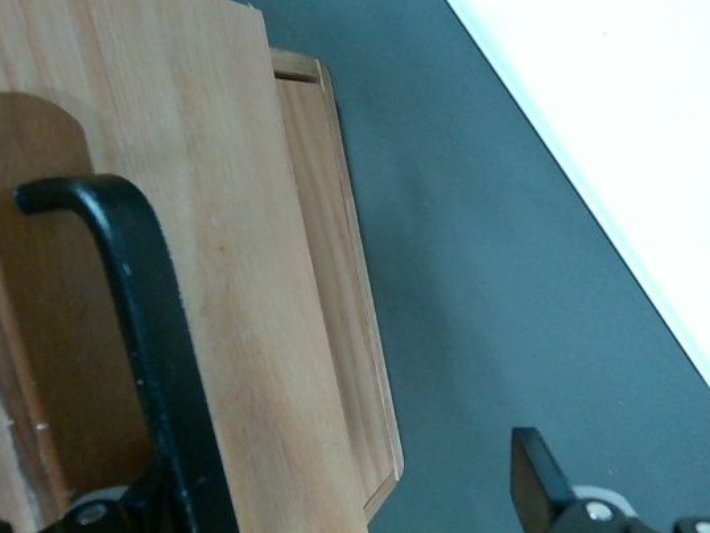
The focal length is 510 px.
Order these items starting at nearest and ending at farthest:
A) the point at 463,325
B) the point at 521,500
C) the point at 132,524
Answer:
the point at 132,524 < the point at 521,500 < the point at 463,325

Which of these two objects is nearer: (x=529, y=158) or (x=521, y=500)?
(x=521, y=500)

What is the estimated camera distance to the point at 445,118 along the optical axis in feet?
1.142

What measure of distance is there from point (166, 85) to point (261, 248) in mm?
66

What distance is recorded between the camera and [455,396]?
1.302 feet

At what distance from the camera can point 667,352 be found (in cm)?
30.9

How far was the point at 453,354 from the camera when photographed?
390mm

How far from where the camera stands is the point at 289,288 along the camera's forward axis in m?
0.211

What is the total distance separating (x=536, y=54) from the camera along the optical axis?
12.07 inches

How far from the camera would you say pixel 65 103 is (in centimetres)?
14.5

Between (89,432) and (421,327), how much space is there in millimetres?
290

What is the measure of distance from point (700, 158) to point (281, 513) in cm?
28.4

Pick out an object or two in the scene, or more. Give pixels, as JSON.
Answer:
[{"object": "black wire handle", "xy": [157, 342]}]

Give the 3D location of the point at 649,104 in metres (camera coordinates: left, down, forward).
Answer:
(-0.171, -0.094, 0.282)

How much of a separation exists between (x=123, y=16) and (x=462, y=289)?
0.907ft

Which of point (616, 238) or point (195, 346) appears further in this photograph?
point (616, 238)

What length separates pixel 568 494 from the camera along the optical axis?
0.102 metres

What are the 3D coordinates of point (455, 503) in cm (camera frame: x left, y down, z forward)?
(-8.5, 19.9, 42.1)
